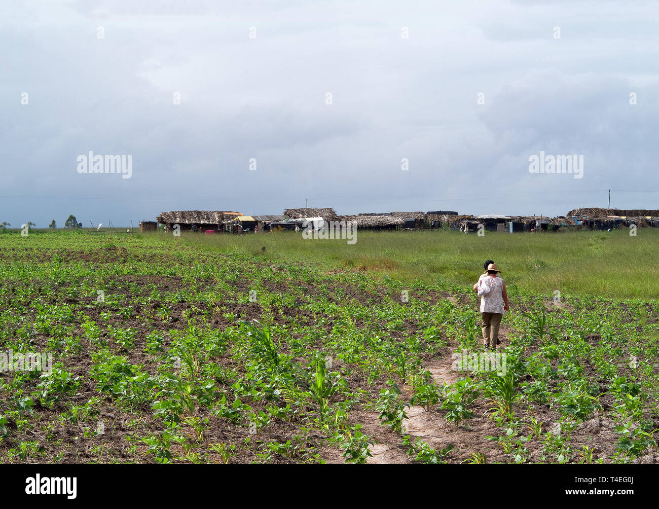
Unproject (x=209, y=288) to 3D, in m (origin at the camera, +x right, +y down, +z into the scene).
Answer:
(-3.73, 1.06, 17.36)

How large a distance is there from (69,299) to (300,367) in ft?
29.5

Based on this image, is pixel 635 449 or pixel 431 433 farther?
pixel 431 433

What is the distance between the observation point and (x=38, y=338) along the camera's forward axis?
10188 millimetres

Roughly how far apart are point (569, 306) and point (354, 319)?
592 cm

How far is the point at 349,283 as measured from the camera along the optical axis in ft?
64.4

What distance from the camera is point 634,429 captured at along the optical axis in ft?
18.1

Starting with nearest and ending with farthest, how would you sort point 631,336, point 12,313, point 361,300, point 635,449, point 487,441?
point 635,449 → point 487,441 → point 631,336 → point 12,313 → point 361,300

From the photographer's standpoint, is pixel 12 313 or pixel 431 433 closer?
pixel 431 433

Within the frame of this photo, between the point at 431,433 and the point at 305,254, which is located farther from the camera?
the point at 305,254

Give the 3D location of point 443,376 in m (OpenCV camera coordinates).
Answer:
(1.84, 1.97, 8.98)

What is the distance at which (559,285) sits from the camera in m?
18.9

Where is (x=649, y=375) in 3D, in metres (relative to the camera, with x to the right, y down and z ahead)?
(4.38, 1.66, 7.66)

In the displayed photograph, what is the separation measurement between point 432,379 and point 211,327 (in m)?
5.33

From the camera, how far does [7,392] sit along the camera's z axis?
7.09 m

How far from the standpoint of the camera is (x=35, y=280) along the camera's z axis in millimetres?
17750

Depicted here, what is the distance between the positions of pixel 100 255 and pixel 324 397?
2436 cm

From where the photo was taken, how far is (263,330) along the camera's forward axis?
8.24 m

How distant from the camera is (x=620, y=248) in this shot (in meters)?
29.8

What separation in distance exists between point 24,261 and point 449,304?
67.8 ft

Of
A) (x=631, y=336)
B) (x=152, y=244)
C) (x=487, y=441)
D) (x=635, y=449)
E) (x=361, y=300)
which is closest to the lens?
(x=635, y=449)

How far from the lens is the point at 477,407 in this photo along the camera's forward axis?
7324 millimetres
